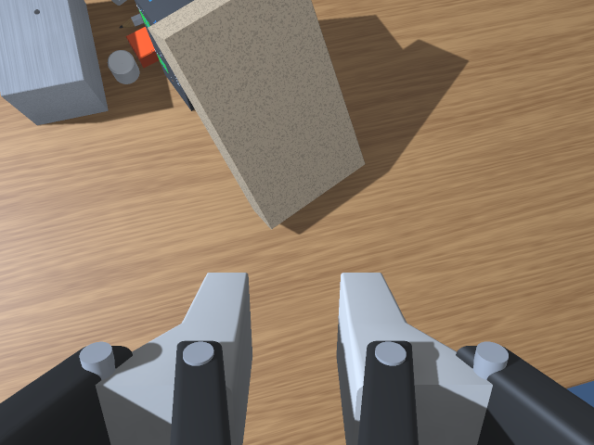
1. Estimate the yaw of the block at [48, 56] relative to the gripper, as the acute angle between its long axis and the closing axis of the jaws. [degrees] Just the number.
76
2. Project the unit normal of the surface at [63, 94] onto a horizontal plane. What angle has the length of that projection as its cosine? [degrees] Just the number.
0
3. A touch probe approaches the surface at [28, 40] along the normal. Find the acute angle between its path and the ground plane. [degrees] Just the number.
90
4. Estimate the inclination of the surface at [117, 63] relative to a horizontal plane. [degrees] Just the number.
0
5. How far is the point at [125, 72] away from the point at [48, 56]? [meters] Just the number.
0.065
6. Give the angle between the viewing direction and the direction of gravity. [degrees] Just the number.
11
